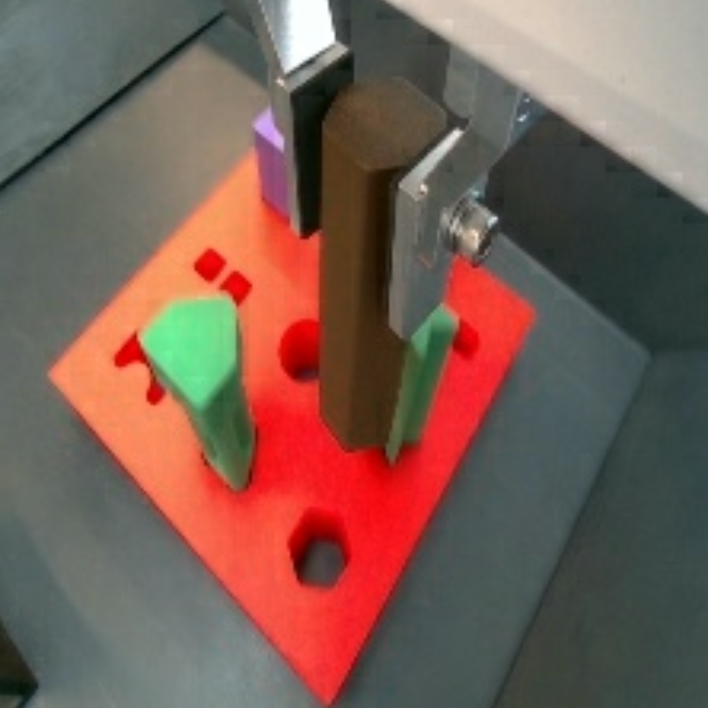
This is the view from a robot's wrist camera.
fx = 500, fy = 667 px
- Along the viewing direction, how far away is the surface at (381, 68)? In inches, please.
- It's roughly 17.7in from the lens.
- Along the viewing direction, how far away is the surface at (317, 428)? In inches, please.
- It's roughly 12.0in from the lens.
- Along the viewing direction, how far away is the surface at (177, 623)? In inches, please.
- It's roughly 12.0in from the lens.
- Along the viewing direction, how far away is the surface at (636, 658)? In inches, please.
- It's roughly 10.4in from the lens.
